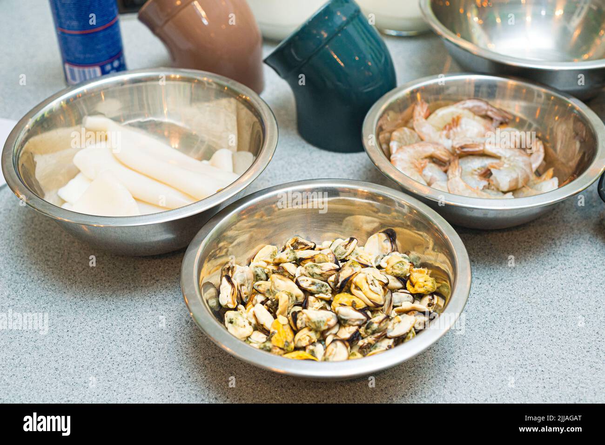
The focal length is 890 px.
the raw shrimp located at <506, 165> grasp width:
1.4 inches
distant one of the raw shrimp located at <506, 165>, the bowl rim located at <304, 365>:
the raw shrimp
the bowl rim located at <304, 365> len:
8.0 inches
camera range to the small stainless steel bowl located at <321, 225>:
29.8 inches
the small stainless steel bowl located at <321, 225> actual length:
9.0 inches
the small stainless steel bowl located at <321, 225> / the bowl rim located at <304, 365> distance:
7.2 inches
